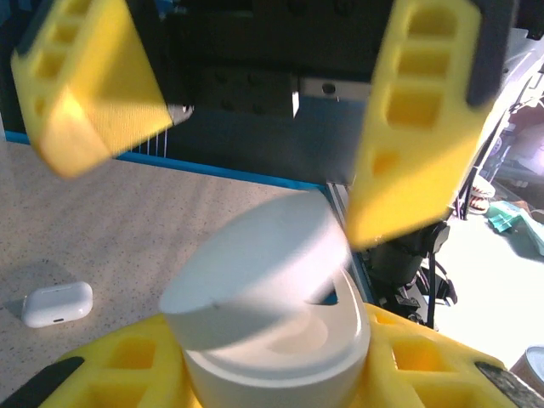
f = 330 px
the white charging case at (281, 326) depth from viewpoint:
0.064 metres
sensor-to-point (425, 277) distance:
0.494 metres
point (342, 303)/point (340, 93) farther from lens:
point (340, 93)
point (507, 325) camera range:
0.450 metres
closest between point (402, 253) and point (351, 235):
point (351, 235)
